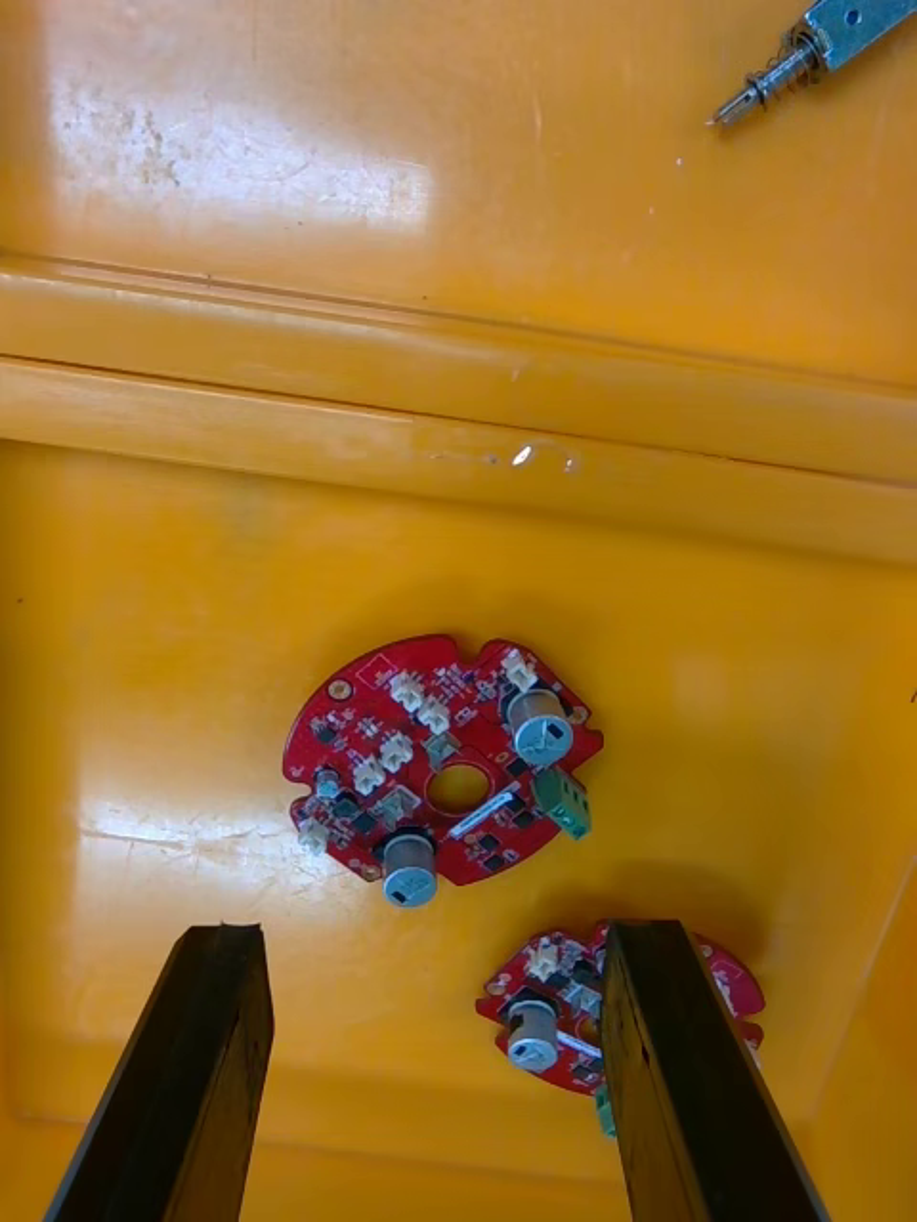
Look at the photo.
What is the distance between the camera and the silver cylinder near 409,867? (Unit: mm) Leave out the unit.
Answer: 221
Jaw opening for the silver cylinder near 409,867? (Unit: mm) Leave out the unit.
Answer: 15
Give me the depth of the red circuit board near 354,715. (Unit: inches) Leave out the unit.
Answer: 8.4
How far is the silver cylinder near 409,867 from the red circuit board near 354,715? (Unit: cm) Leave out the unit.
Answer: 4.9
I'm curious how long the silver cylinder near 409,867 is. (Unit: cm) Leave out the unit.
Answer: 2.1
